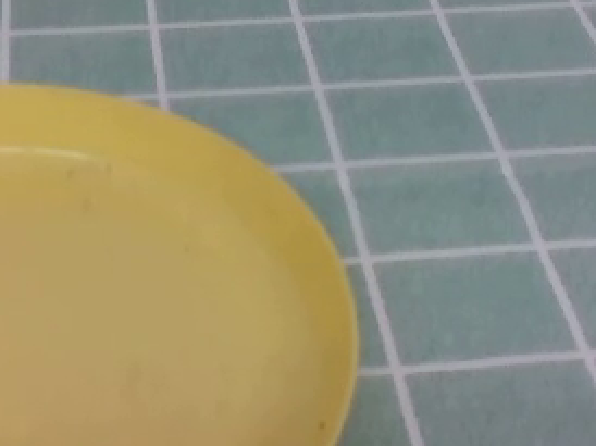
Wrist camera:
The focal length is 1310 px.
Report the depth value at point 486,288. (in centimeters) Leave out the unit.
32.9

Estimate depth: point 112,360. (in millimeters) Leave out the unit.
305

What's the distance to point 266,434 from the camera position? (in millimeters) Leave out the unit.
288

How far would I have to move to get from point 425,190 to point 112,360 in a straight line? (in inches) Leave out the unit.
4.0

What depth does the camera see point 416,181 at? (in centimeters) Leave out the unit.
35.8

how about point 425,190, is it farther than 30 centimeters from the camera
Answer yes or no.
Yes.

